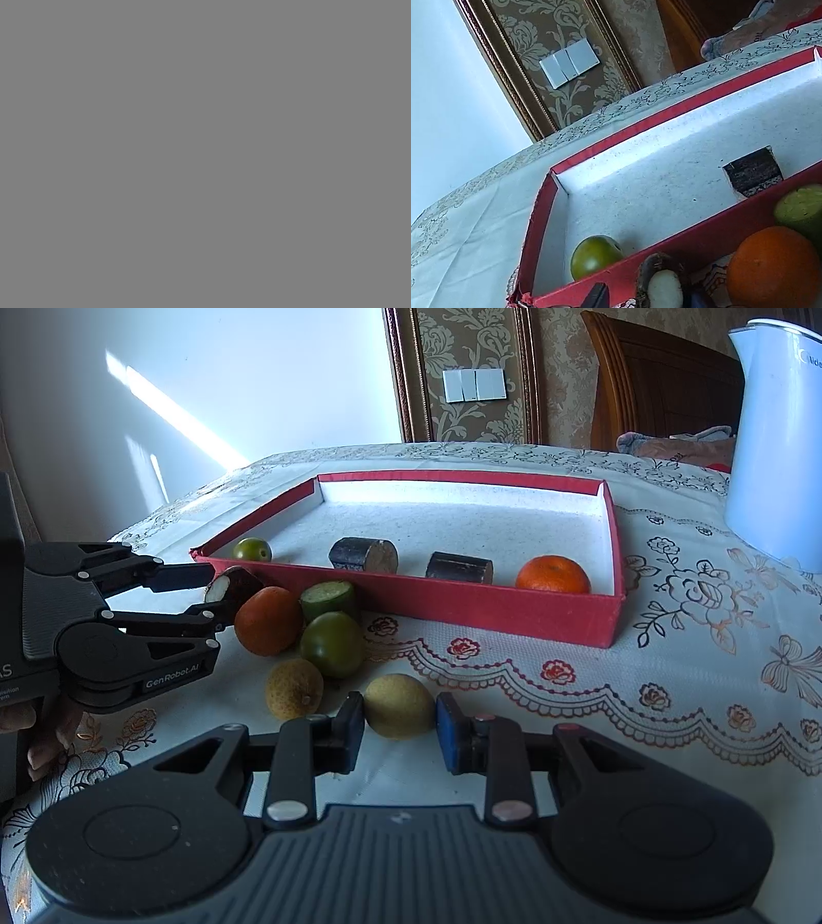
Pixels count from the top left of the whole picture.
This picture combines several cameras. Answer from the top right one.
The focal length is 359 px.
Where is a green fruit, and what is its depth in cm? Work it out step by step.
Position in the image: (596, 256)
Endpoints: (570, 265), (616, 242)
Span in pixels = sqrt((616 - 570)^2 + (265 - 242)^2) = 51 px
True span ≈ 3.2 cm
Distance = focal length * true span / span in pixels = 359 * 3.2 / 51 = 22.5 cm
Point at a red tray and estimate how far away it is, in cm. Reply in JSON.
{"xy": [819, 170], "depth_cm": 17.8}
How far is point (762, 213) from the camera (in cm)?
18.2
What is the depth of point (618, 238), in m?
0.263
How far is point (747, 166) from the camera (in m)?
0.201
